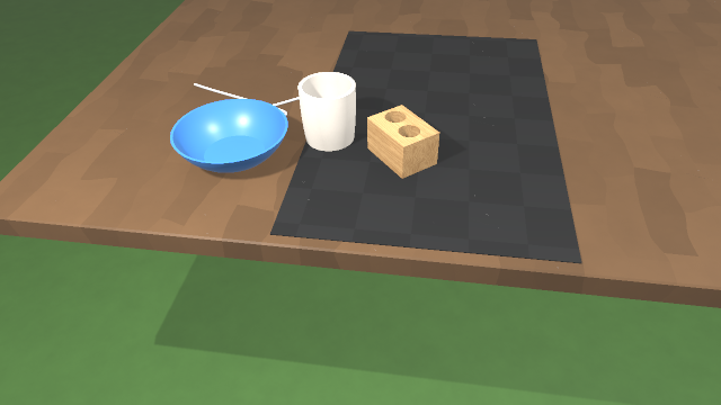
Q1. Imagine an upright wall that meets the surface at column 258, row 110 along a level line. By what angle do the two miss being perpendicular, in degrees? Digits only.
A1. 60

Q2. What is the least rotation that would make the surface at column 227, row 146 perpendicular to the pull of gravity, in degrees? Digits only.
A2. 0

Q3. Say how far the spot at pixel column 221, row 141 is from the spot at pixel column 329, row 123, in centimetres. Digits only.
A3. 15

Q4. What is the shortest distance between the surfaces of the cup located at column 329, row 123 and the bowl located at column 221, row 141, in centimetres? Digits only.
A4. 2

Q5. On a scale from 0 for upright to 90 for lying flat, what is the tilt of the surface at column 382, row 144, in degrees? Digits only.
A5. 0

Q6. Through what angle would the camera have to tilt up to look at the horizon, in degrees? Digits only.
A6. 41

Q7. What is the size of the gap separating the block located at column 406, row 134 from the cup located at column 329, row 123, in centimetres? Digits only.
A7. 2

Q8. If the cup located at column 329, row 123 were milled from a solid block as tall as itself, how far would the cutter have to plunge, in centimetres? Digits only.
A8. 7

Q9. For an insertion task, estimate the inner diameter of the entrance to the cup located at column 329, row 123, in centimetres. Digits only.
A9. 6

